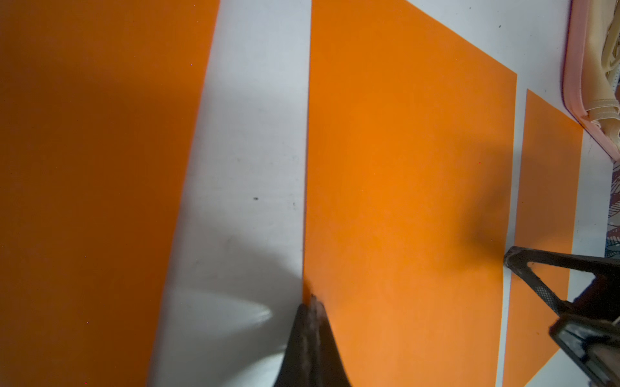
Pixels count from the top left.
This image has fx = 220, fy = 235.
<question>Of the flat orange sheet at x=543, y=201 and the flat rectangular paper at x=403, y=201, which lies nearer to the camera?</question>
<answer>The flat rectangular paper</answer>
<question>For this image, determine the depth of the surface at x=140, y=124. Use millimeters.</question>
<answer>Roughly 64 millimetres</answer>
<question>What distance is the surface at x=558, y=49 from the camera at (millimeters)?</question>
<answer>Roughly 235 millimetres</answer>
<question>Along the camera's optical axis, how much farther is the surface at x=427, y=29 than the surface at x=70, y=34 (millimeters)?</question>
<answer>Roughly 70 millimetres</answer>
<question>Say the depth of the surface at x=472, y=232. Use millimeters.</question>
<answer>Roughly 166 millimetres</answer>
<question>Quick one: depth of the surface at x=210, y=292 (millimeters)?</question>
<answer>Roughly 77 millimetres</answer>
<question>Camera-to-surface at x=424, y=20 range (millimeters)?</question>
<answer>Roughly 124 millimetres</answer>
